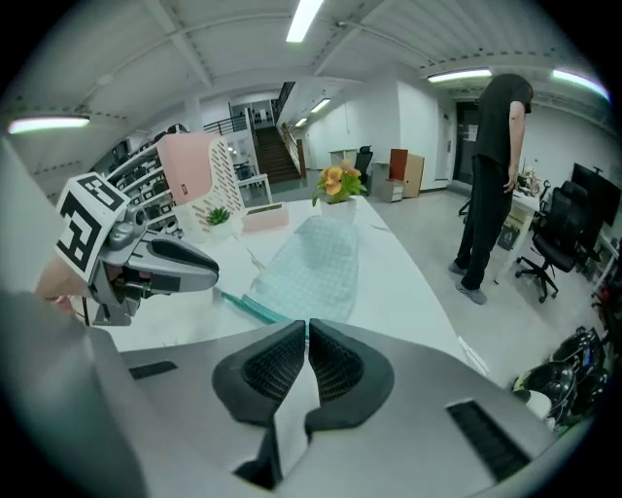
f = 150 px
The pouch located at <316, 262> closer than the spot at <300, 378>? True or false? False.
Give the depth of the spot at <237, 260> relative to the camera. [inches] 11.7 inches.
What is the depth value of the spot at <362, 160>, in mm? 2776 millimetres.
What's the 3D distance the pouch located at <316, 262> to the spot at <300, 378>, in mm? 141 millimetres.
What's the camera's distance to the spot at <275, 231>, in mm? 390 millimetres.
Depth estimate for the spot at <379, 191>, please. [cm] 282.6 centimetres.
